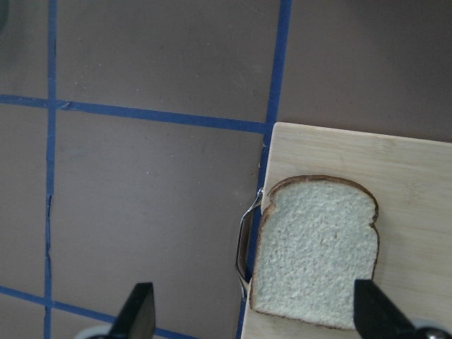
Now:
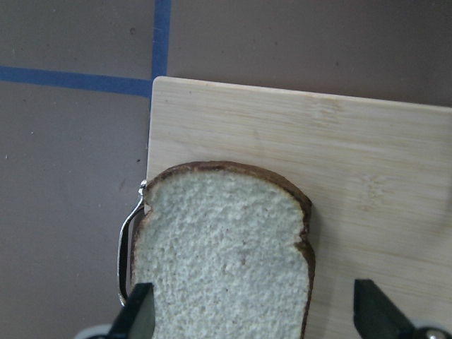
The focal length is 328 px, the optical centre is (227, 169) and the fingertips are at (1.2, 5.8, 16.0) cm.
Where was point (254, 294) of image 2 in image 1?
[341, 256]
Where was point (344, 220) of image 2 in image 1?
[395, 210]
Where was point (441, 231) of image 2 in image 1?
out of view
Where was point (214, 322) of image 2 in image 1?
[312, 277]
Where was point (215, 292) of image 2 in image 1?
[314, 257]
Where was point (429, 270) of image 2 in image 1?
[445, 238]
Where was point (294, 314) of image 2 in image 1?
[366, 268]
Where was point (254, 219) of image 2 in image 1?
[343, 210]
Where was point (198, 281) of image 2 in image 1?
[302, 251]
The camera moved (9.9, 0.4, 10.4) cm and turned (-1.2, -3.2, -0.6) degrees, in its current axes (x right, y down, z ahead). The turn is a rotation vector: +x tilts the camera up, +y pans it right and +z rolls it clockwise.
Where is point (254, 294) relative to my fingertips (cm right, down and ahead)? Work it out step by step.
Same point in image 1: (341, 256)
Lens distortion: small
Corrected for the turn = (341, 256) rotated by (1.2, 3.2, 0.6) degrees = (360, 252)
Parallax in x = 360 - 254 = 106 px
Pixels from centre = 360 - 227 = 133 px
Depth = (focal length * move right - pixels from centre * move ahead) / parallax = (328 * 9.9 - 133 * 10.4) / 106 = (3247.2 - 1383.2) / 106 = 1864 / 106 = 17.6 cm
Right of the camera = (x - centre x) * depth / focal length = (254 - 227) * 17.6 / 328 = 1.4 cm
Down from the camera = (y - centre y) * depth / focal length = (294 - 169) * 17.6 / 328 = 6.7 cm
From the fingertips = (right, down, depth) - fingertips = (1.4, 6.7, 17.6) - (1.2, 5.8, 16.0) = (0.2, 0.9, 1.6) cm
Between the fingers? maybe
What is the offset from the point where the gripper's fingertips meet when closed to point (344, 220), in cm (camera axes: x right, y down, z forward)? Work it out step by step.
Same point in image 1: (395, 210)
Lens distortion: small
Corrected for the turn = (395, 210) rotated by (1.2, 3.2, 0.6) degrees = (418, 206)
Parallax in x = 418 - 344 = 74 px
Pixels from centre = 418 - 227 = 191 px
Depth = (focal length * move right - pixels from centre * move ahead) / parallax = (328 * 9.9 - 191 * 10.4) / 74 = (3247.2 - 1986.4) / 74 = 1260.8 / 74 = 17.0 cm
Right of the camera = (x - centre x) * depth / focal length = (344 - 227) * 17.0 / 328 = 6.1 cm
Down from the camera = (y - centre y) * depth / focal length = (220 - 169) * 17.0 / 328 = 2.6 cm
From the fingertips = (right, down, depth) - fingertips = (6.1, 2.6, 17.0) - (1.2, 5.8, 16.0) = (4.9, -3.2, 1.0) cm
Between the fingers? no
